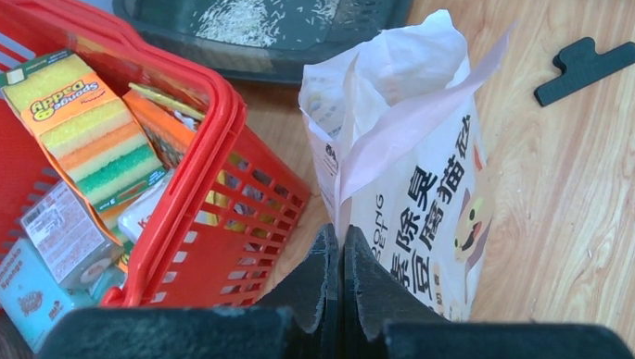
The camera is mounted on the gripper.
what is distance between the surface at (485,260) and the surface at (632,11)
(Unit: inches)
Around 11.6 in, point to point.
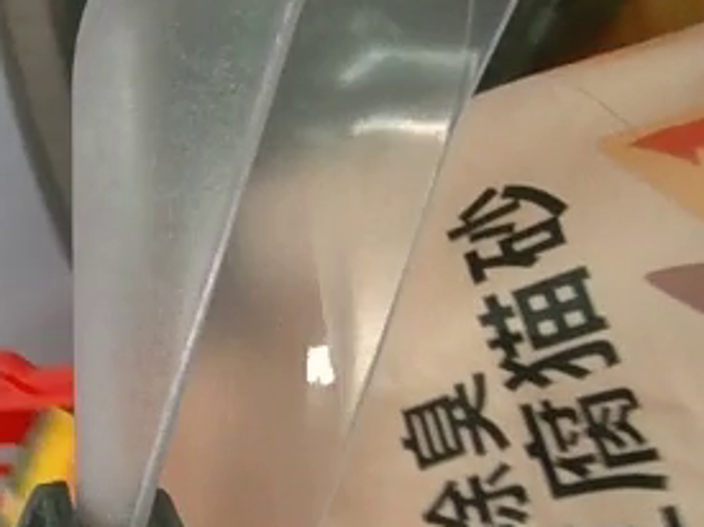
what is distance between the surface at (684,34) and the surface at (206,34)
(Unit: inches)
Around 6.9 in, point to point.
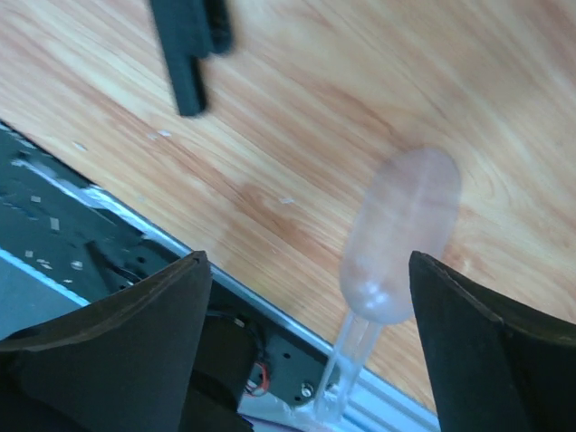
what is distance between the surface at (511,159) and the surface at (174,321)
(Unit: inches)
Around 7.9 in, point to point.
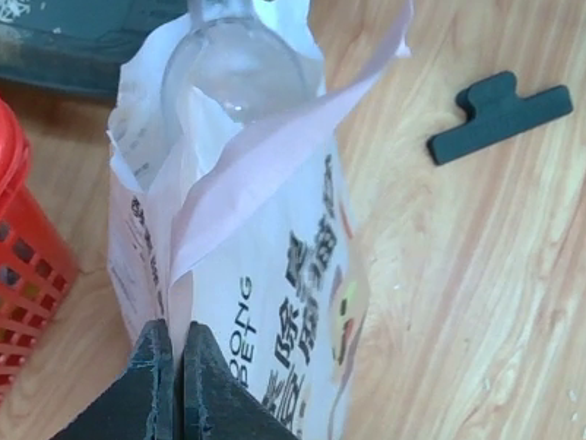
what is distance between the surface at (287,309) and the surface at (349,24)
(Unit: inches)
Around 13.1 in, point to point.
